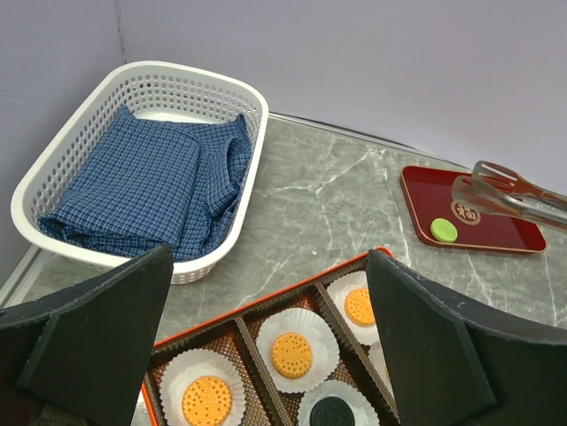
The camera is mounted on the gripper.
Which way is the orange cookie at (x=207, y=398) from the fingertips, left or right, and how far (inches)?
Left by 2.7 inches
how far the black cookie at (x=331, y=410) from gripper fingers
Give it in inches.
11.3 inches
Could you work out how far sideways the hand needs to shift to line up with the blue checked cloth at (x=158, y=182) (inches)?
Left by 6.3 inches
